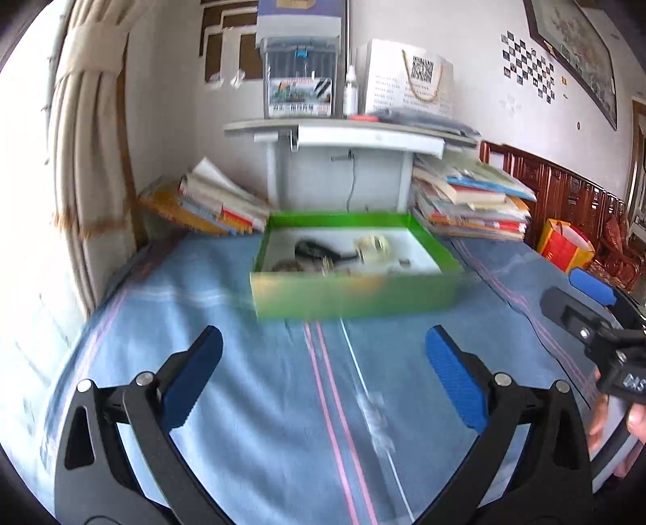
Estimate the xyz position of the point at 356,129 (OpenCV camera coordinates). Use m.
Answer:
(0.050, -0.187, 0.330)

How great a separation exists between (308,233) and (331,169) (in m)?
0.263

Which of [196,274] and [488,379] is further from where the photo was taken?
[196,274]

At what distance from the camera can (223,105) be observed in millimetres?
499

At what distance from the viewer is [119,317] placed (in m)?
0.284

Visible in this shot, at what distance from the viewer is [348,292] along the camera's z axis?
0.292m

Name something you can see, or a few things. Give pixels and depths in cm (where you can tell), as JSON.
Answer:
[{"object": "green box", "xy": [355, 292], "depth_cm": 29.2}, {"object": "small clear packet", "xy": [377, 419]}, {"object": "blue striped cloth", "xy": [242, 404], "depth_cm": 20.6}]

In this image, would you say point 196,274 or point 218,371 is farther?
point 196,274

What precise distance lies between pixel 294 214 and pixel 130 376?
14.76 inches

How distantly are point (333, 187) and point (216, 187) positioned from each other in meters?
0.324

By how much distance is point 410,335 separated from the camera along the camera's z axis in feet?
0.959

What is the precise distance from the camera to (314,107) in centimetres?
42.0

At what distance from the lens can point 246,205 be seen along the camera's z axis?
1.650 feet

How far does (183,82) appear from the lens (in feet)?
1.436

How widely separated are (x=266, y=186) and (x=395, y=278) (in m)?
0.459

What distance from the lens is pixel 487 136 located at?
639 millimetres

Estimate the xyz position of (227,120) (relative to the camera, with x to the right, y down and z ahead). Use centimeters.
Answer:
(-23.9, -34.0, 52.2)

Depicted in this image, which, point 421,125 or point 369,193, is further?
point 369,193
